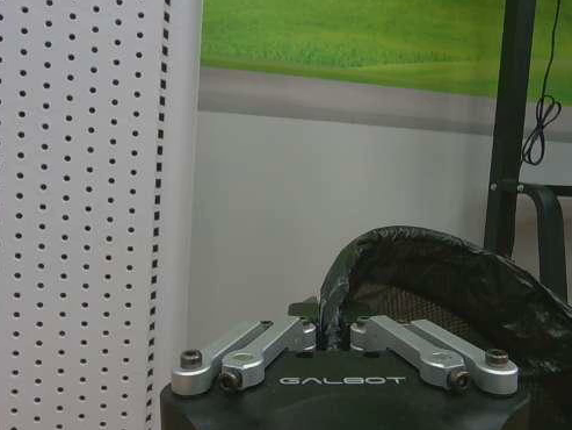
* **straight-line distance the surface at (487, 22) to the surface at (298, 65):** 0.448 meters.
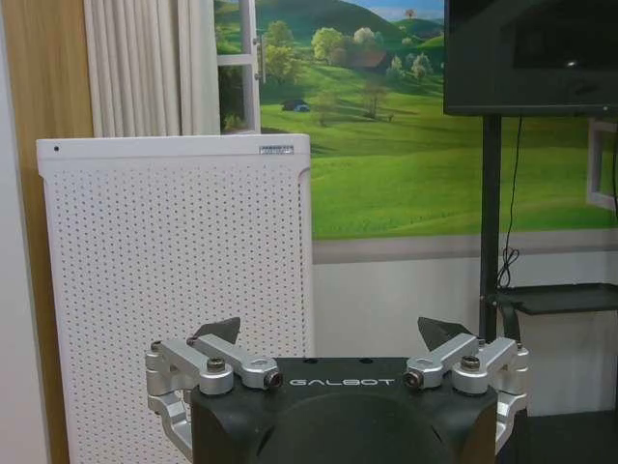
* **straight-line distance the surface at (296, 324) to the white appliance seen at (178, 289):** 0.266 meters.
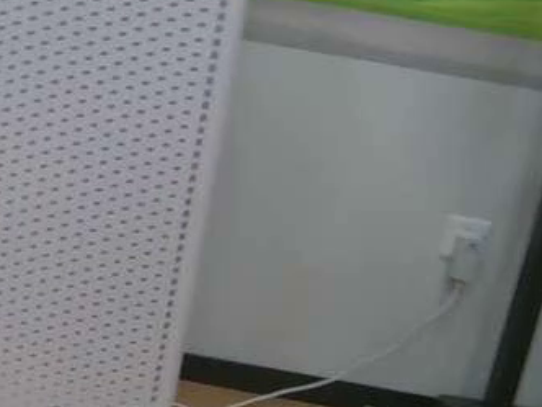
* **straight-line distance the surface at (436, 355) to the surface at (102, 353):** 0.816 meters.
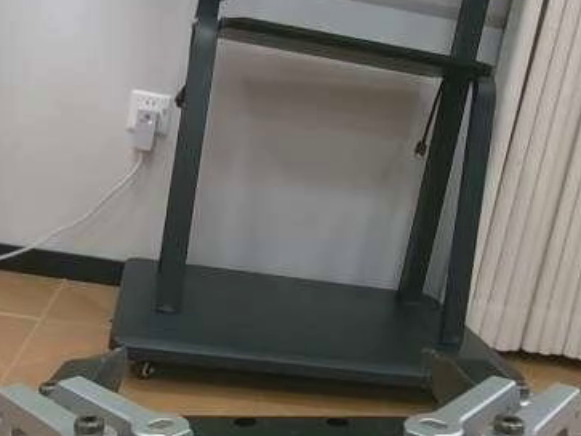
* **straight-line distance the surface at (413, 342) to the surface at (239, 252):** 0.448 meters.
